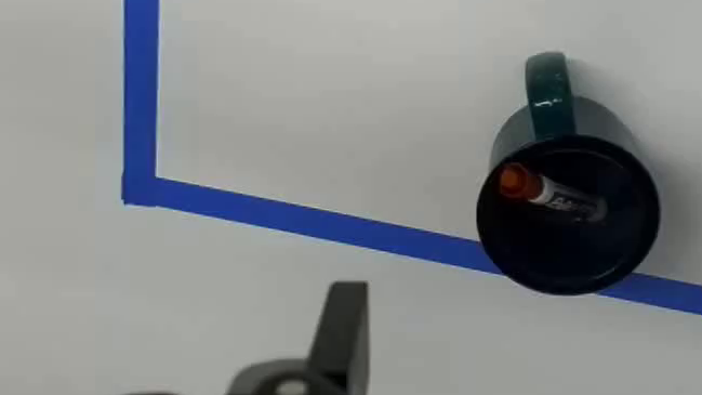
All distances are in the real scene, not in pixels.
Please give distance of the spot at [367, 3] from the spot at [540, 56].

116 mm

Locate a marker and estimate the distance from the camera (millimetres).

[547, 192], 442 mm

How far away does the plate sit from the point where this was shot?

plate not visible

How far into the scene is the spot at [269, 381], counting from the camera?

116 mm

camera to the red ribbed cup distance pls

no red ribbed cup in this image

